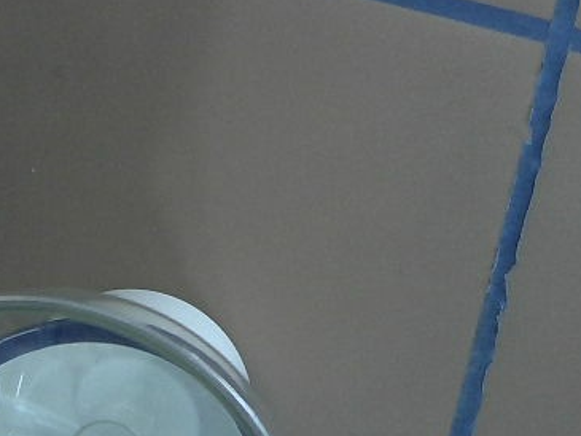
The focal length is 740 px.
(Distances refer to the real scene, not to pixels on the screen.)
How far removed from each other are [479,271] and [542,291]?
1.07 inches

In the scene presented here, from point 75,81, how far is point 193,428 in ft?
0.500

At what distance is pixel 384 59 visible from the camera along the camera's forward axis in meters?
0.303

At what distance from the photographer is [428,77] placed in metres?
0.305

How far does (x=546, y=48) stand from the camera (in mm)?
308

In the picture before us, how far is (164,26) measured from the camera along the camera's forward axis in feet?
0.968

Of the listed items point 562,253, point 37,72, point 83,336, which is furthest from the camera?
point 562,253

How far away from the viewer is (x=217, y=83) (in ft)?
0.978

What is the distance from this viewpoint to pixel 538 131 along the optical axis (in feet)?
1.017

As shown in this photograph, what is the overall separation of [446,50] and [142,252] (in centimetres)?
15.0

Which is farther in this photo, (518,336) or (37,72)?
(518,336)

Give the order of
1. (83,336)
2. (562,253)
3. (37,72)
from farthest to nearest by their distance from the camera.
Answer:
(562,253), (37,72), (83,336)

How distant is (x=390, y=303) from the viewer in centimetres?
30.9

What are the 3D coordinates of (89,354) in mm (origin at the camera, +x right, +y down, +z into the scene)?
(-57, 39, 212)

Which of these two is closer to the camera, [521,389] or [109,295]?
[109,295]

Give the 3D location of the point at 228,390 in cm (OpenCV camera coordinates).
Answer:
(-1.8, 4.8, 21.0)

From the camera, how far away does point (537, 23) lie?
30.7cm

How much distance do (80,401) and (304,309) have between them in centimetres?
11.5

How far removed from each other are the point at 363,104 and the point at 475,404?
0.132m

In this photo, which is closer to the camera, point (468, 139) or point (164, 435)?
point (164, 435)

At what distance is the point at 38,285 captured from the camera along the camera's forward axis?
297 millimetres

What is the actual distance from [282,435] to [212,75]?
150 millimetres

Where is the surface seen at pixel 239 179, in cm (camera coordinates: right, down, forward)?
(-2.1, -1.6, 30.1)
